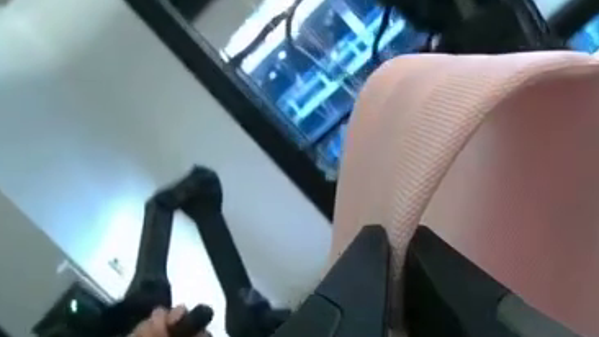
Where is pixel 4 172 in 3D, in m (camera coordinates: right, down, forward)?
(-1.611, 0.021, 3.072)

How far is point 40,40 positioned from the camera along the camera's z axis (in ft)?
12.036

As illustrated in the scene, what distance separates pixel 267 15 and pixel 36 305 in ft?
7.688

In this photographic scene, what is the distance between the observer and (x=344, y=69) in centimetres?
389.4

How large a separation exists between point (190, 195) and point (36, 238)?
8.419ft

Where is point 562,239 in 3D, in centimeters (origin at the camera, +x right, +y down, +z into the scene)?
(7.3, 2.0, 14.1)

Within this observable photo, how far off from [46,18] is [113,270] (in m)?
1.744

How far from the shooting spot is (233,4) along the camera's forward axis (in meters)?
3.879

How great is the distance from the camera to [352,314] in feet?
0.226

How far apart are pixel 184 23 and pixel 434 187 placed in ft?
2.421

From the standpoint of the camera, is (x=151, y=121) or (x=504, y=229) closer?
(x=504, y=229)

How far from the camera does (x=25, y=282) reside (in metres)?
3.012

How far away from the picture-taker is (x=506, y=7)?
445mm

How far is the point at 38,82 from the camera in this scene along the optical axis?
3.528 metres

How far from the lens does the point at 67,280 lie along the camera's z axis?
3.025 meters

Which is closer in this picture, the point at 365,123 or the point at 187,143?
the point at 365,123

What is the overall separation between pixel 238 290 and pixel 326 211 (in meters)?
0.192

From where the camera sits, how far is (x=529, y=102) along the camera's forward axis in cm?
13.5

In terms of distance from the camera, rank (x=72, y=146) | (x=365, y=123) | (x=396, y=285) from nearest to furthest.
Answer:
(x=396, y=285) < (x=365, y=123) < (x=72, y=146)

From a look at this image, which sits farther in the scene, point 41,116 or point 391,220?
point 41,116

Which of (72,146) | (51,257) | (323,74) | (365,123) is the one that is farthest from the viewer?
(323,74)

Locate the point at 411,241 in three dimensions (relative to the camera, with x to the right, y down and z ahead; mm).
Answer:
(21, 13, 96)

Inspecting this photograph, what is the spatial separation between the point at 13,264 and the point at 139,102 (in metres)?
1.253
